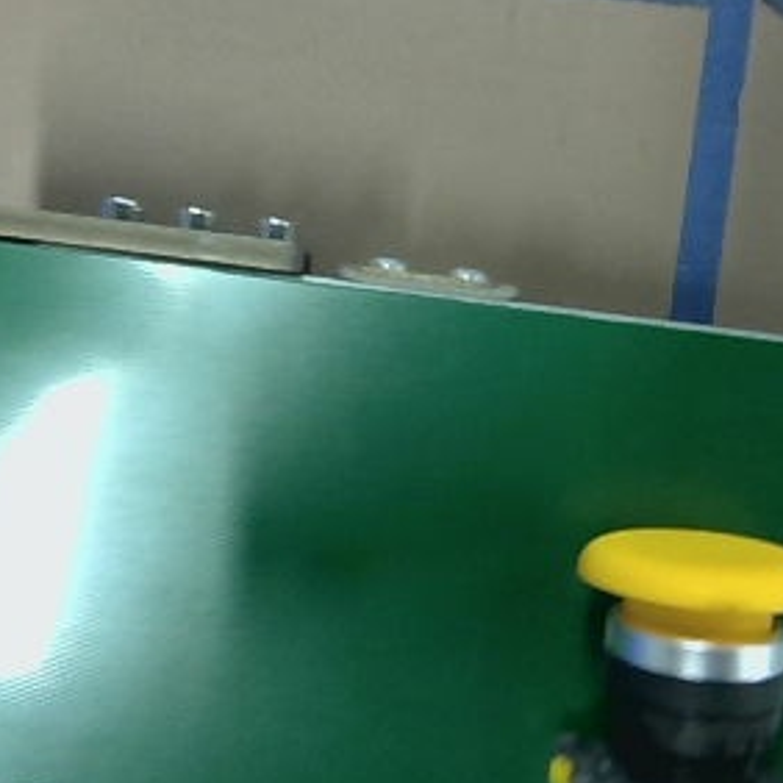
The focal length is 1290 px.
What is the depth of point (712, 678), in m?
0.22
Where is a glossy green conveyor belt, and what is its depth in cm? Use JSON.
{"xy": [215, 542], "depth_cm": 23.5}
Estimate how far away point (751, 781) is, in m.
0.23
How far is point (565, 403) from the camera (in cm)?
23.4
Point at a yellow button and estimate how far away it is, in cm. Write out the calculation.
Pixel: (689, 584)
Opposite edges: (694, 638), (709, 531)
Apparent size = sqrt((709 - 694)^2 + (638 - 531)^2) = 108 px
Physical size ≈ 1.9 cm
Depth = focal length * physical size / apparent size = 1290 * 1.9 / 108 = 22.7 cm
